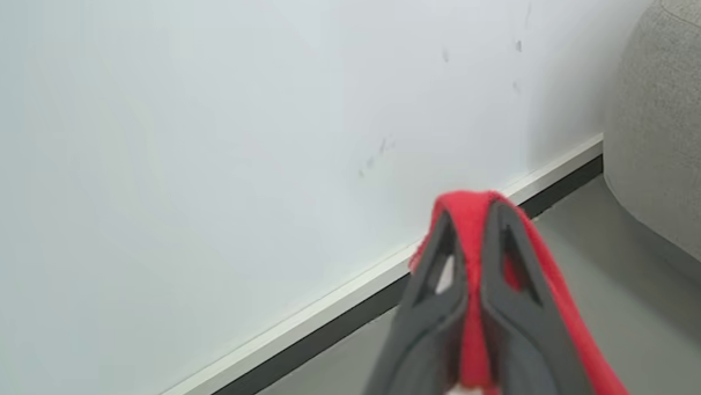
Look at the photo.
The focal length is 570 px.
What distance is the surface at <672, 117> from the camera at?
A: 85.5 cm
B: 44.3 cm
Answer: B
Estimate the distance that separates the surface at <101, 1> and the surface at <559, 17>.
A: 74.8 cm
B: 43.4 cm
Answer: B
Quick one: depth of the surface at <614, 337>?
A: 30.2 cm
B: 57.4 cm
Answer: B
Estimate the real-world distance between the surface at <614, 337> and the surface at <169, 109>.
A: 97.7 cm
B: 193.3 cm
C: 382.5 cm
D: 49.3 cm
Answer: D
